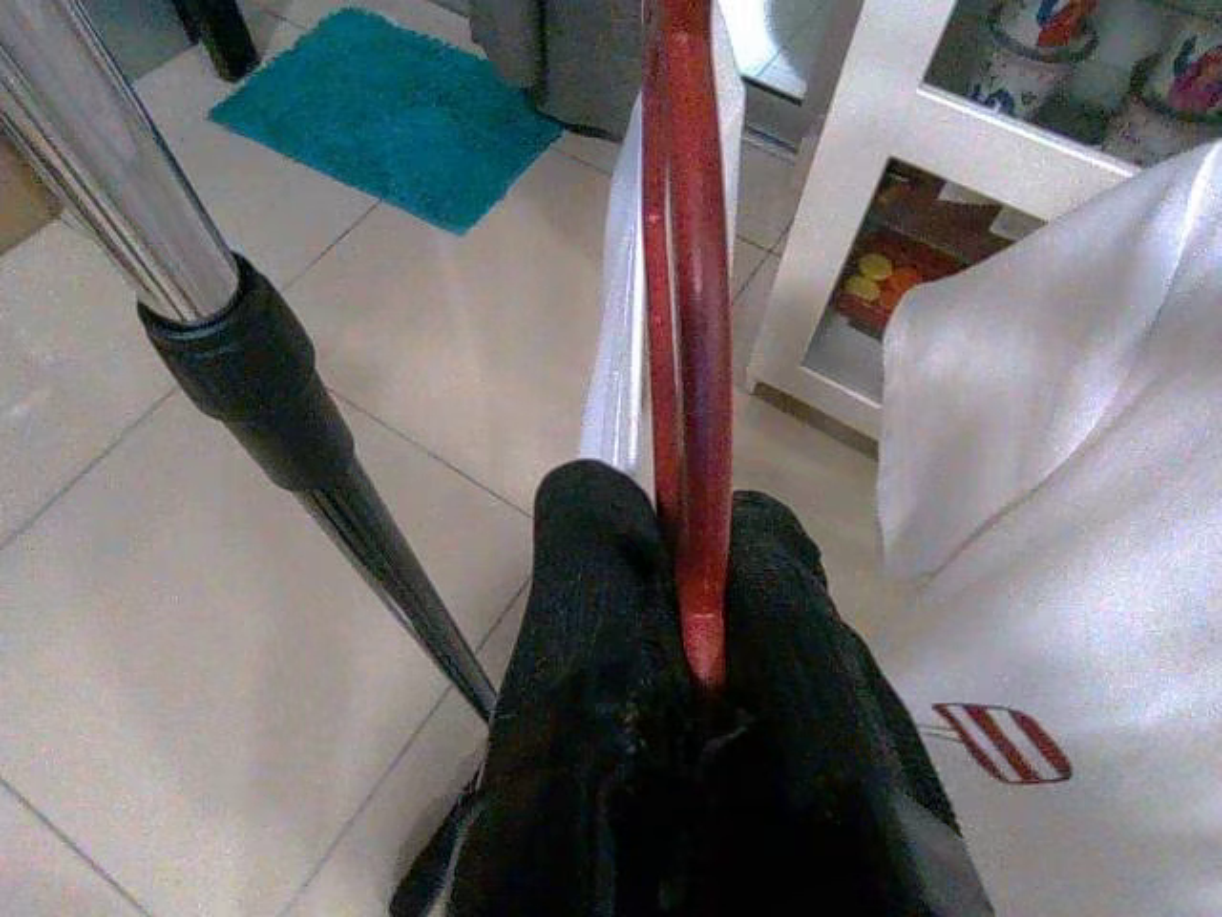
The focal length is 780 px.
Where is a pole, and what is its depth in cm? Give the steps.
Position in the image: (222, 329)
Opposite edges: (191, 396), (298, 323)
Span in pixels = √((298 - 191)² + (396 - 323)²) = 130 px
Physical span ≈ 2.9 cm
Depth = focal length × physical span / span in pixels = 780 × 2.9 / 130 = 17.4 cm
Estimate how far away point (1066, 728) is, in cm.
21.8
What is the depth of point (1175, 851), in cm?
19.6
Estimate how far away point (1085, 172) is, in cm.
55.4
